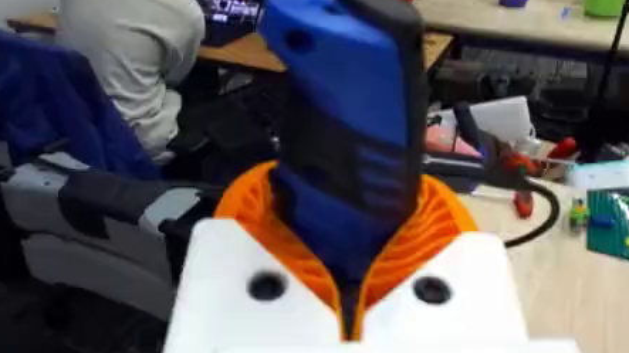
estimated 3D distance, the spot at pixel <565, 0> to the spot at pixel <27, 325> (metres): 2.622
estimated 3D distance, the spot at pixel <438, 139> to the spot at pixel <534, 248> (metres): 0.377
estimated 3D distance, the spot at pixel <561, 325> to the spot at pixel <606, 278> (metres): 0.117
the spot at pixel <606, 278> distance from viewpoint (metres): 0.652
